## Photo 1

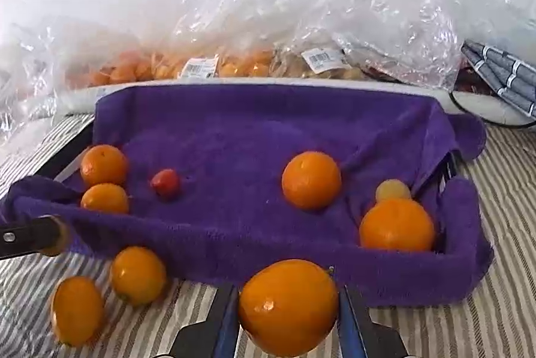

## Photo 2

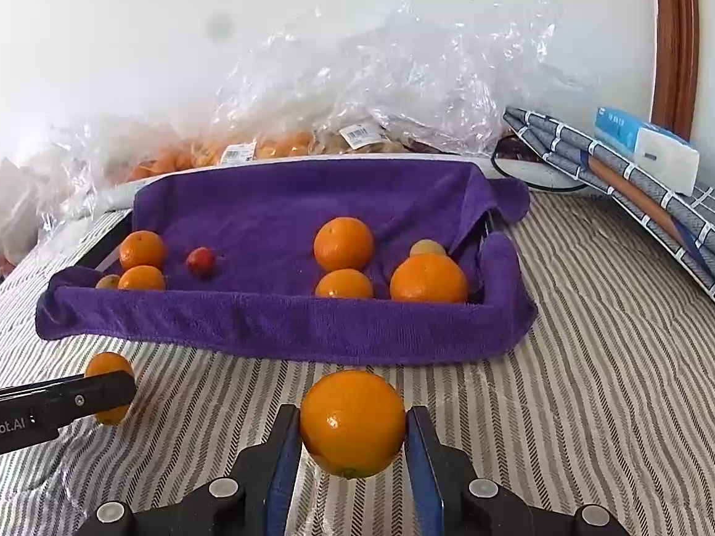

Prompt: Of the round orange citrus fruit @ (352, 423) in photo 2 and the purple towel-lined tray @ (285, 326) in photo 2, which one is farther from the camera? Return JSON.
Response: {"value": "purple towel-lined tray"}

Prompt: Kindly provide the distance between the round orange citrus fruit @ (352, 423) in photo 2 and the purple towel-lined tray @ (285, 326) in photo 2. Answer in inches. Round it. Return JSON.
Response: {"value_in": 4}

